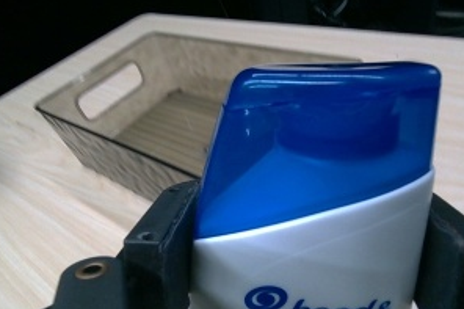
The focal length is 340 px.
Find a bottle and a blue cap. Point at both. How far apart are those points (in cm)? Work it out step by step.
Bottle: pixel (314, 204), depth ≈ 7.1 cm
Blue cap: pixel (325, 135), depth ≈ 7.0 cm
Gap in the image plane ≈ 1.4 cm
Depth gap = 7.1 − 7.0 = 0.1 cm
Straight-line distance = √(gap in the image plane² + depth gap²) = √(1.4² + 0.1²) = 1.4 cm
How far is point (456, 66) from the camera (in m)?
0.362
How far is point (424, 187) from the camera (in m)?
0.072
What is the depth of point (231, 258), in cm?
7.5
